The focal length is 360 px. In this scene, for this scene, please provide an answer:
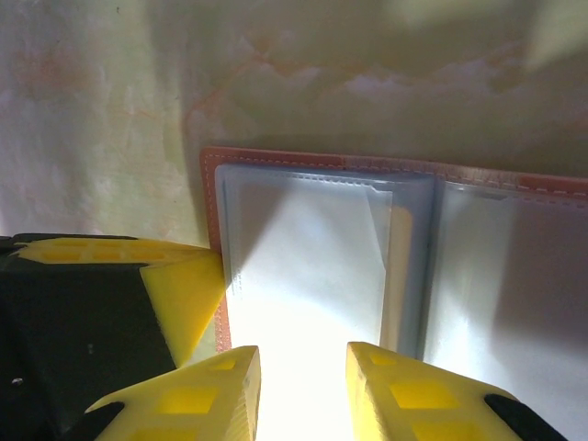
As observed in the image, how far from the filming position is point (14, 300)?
87 millimetres

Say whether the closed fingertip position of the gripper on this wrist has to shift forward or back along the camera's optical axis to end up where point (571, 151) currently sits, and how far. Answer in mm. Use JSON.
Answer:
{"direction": "back", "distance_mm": 19}

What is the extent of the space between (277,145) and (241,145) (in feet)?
0.05

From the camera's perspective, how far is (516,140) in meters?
0.08

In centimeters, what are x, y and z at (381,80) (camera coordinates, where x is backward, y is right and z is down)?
(-9.1, 2.2, -3.6)

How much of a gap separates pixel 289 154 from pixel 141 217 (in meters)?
0.09

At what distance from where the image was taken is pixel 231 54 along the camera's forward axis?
114 millimetres

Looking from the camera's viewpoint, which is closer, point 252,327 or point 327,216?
point 327,216

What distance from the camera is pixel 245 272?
0.12 metres

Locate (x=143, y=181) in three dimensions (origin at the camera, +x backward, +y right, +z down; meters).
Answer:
(-0.159, -0.068, -0.018)

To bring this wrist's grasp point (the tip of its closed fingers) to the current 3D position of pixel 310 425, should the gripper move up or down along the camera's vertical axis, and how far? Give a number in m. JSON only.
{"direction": "down", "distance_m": 0.039}

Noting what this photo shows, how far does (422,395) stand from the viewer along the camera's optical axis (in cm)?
7.1

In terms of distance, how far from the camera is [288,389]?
130 millimetres

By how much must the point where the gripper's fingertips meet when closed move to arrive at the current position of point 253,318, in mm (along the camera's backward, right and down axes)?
(-36, -17, -2)

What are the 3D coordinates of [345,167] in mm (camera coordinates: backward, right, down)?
(-103, 14, -15)

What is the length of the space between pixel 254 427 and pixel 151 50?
0.13 m

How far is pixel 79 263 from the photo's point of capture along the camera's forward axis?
0.331 feet

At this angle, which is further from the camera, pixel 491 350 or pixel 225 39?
pixel 225 39

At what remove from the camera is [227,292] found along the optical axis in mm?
133

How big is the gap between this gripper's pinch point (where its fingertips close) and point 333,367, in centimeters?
2.5

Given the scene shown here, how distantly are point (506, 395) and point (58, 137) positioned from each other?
224 mm

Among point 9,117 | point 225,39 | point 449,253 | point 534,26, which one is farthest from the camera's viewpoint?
point 9,117

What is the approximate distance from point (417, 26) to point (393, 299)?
66 millimetres

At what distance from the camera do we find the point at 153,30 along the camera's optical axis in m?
0.13

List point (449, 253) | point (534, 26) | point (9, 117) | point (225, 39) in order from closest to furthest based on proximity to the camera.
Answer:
1. point (534, 26)
2. point (449, 253)
3. point (225, 39)
4. point (9, 117)

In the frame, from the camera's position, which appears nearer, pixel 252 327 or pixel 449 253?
pixel 449 253
